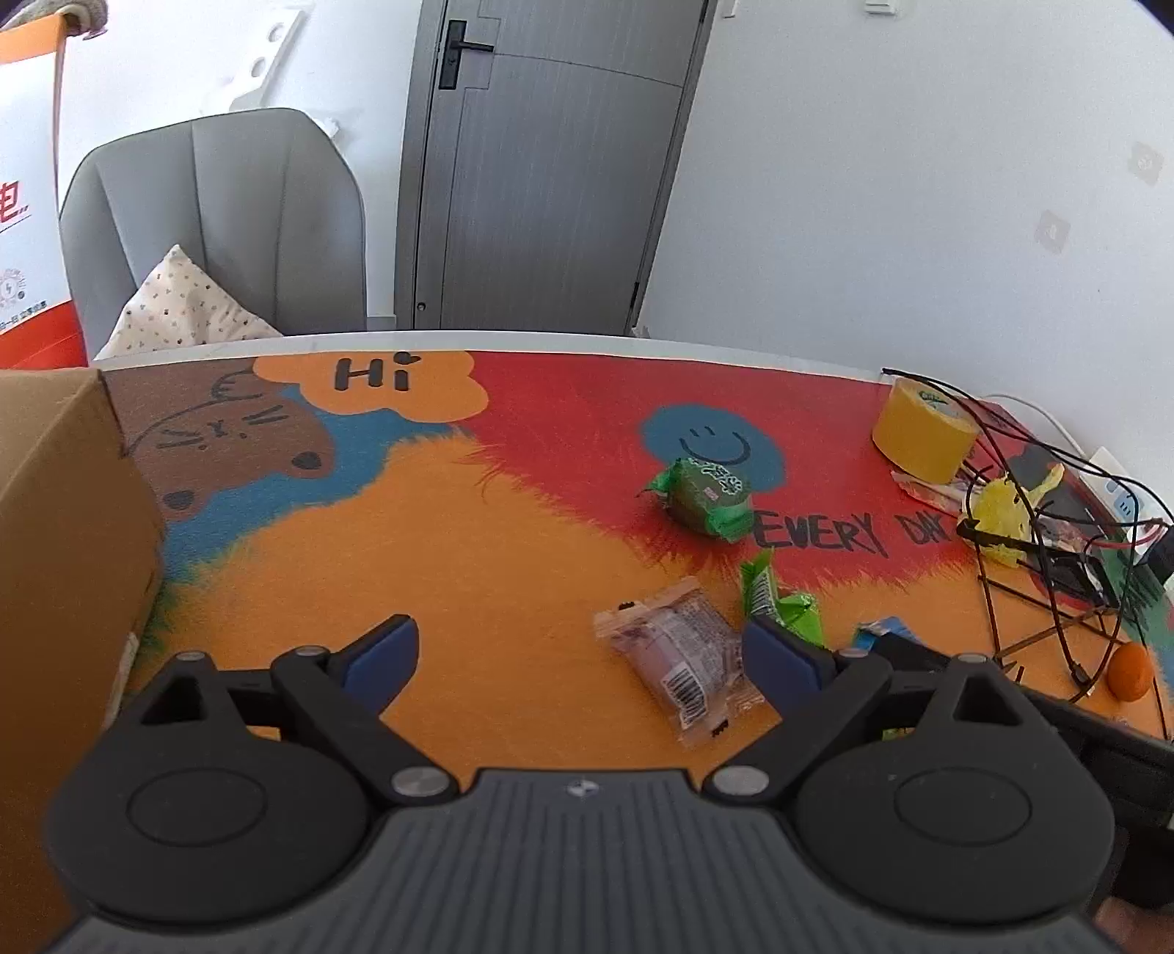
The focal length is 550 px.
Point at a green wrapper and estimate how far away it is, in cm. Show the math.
Location: (703, 494)
Opposite edges: (666, 470), (751, 527)
Size in pixels = √((751 − 666)² + (527 − 470)²) = 102 px
True size ≈ 4.9 cm
Distance = focal length × true size ÷ size in pixels = 550 × 4.9 ÷ 102 = 26.4 cm
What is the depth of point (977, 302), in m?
0.62
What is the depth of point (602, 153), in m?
1.50
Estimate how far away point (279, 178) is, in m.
0.60
